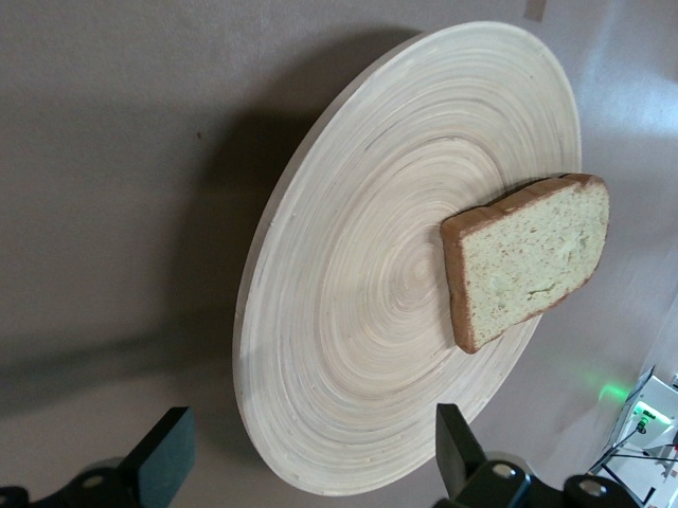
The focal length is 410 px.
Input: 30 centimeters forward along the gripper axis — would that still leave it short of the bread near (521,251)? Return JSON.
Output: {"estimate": false}
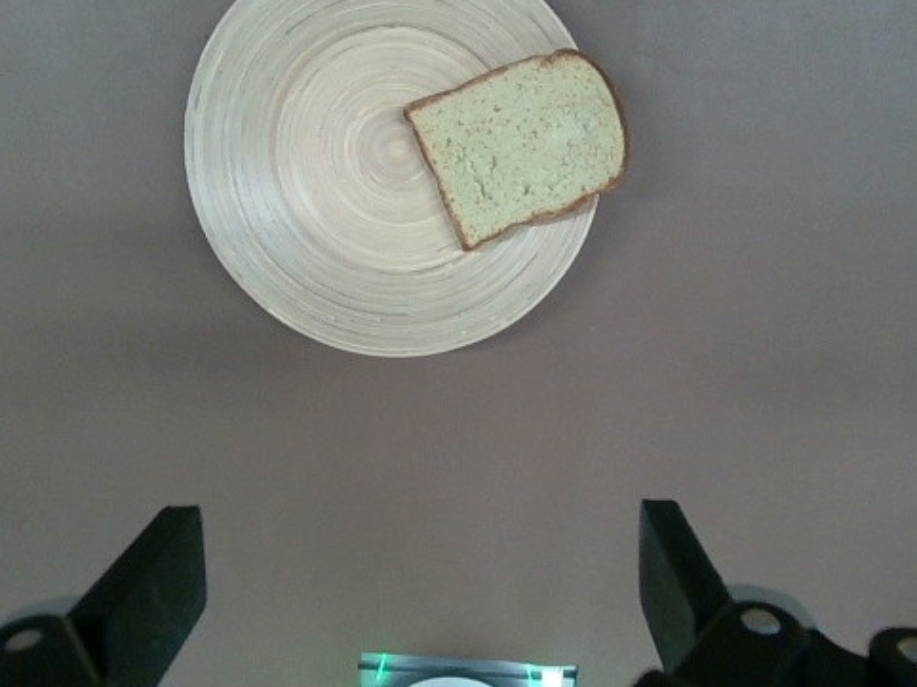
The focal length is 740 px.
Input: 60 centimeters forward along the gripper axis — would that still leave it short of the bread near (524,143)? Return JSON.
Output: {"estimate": false}
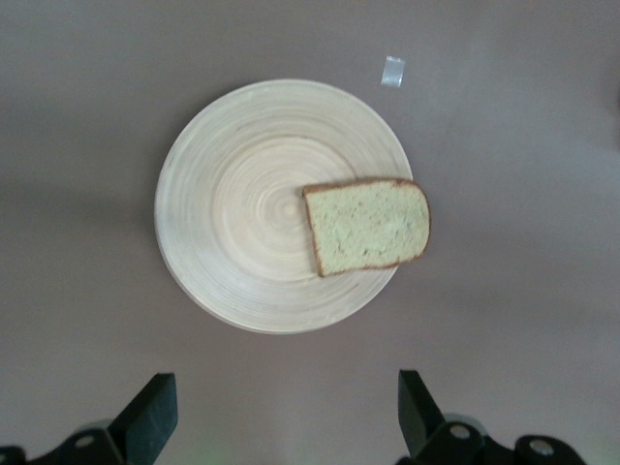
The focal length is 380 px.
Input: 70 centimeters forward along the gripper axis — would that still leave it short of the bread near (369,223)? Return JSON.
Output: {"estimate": false}
